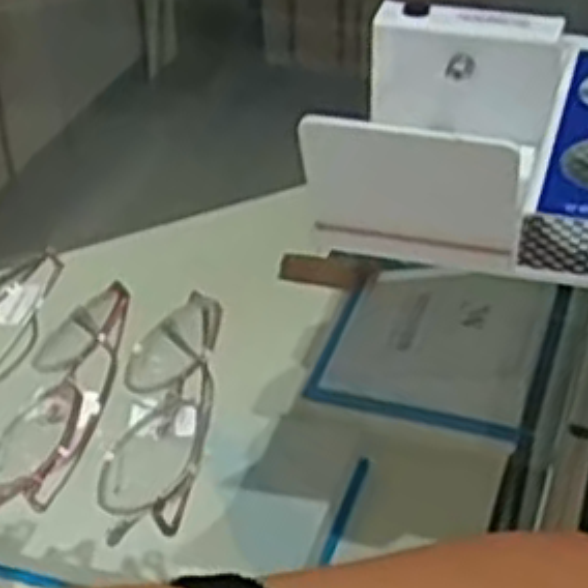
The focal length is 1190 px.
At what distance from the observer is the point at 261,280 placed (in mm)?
966

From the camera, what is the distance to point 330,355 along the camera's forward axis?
84.6 centimetres

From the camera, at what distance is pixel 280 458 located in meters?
0.740

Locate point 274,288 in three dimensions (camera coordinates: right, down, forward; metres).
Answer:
(-0.016, -0.003, 0.964)

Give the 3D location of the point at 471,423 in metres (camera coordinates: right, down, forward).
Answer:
(0.122, 0.090, 0.818)

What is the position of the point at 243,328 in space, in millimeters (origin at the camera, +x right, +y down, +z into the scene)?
(-41, 28, 955)

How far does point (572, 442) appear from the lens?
1.651 ft

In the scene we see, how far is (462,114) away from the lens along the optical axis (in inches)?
26.73

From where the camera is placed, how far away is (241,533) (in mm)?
697

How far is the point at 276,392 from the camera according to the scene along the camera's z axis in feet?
2.811

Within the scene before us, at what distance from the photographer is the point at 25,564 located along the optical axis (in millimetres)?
709

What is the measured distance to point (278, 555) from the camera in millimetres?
694
